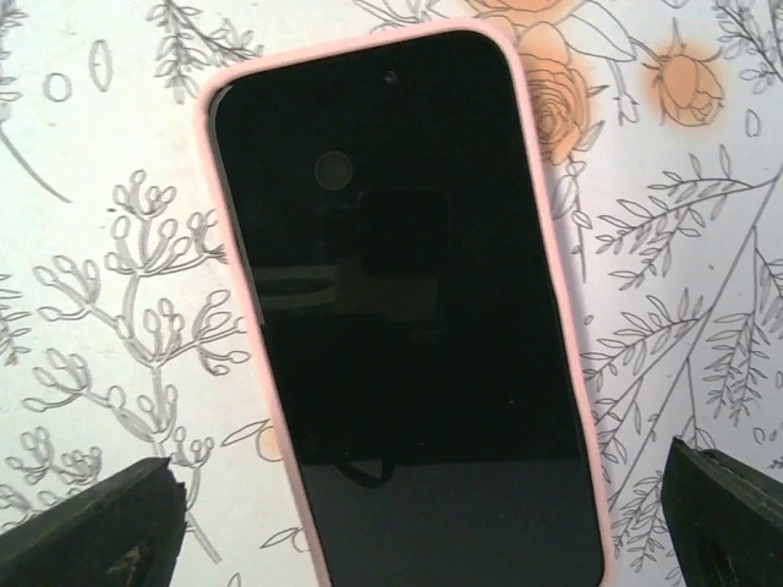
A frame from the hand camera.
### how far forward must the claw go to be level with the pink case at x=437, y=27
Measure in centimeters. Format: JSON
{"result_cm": 7}

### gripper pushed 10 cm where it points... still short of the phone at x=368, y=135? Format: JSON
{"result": false}

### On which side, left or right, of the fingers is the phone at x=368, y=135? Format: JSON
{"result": "left"}

